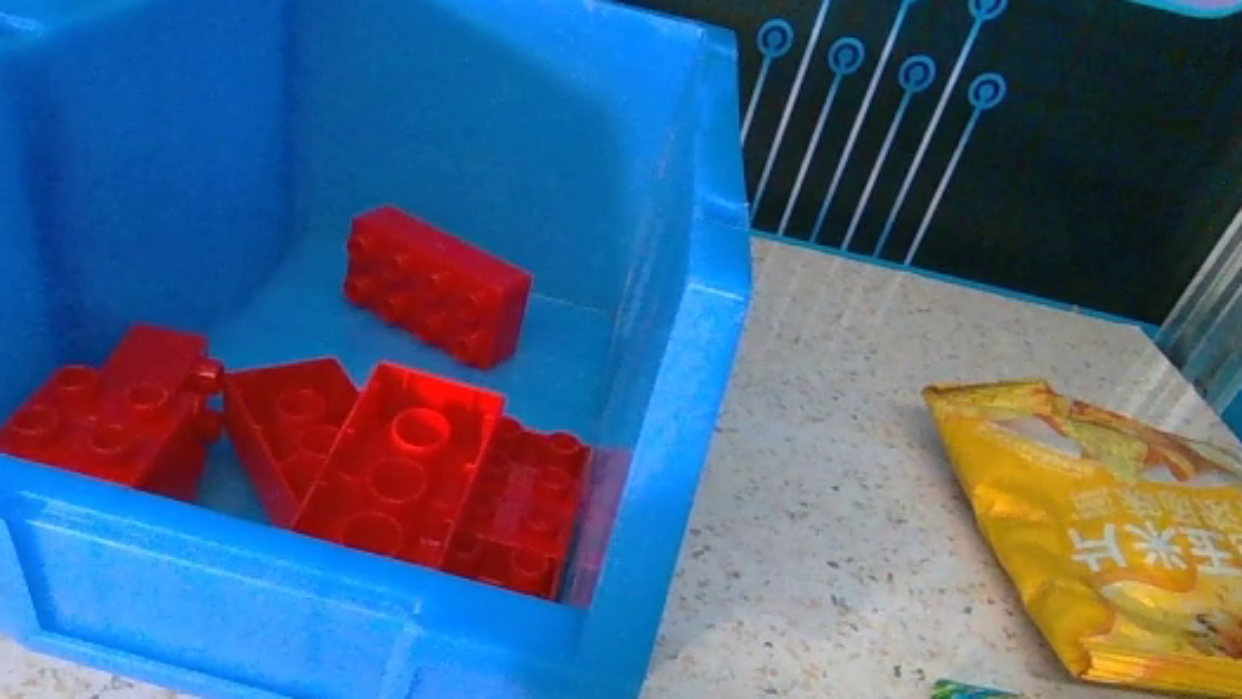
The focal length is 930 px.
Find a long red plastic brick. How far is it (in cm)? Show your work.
Pixel: (397, 478)
Endpoints: (339, 439), (468, 490)
Size in pixels = √((468 - 339)² + (490 - 439)²) = 139 px
Actual size ≈ 3.1 cm
Depth = focal length · actual size / size in pixels = 930 · 3.1 / 139 = 20.7 cm
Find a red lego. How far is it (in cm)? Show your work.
Pixel: (433, 284)
Endpoints: (348, 245), (520, 329)
Size in pixels = √((520 - 348)² + (329 - 245)²) = 191 px
Actual size ≈ 6.5 cm
Depth = focal length · actual size / size in pixels = 930 · 6.5 / 191 = 31.6 cm
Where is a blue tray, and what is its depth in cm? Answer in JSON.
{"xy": [140, 131], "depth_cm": 22.6}
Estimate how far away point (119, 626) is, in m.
0.166
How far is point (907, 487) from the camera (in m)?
0.316
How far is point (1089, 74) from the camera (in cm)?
45.6
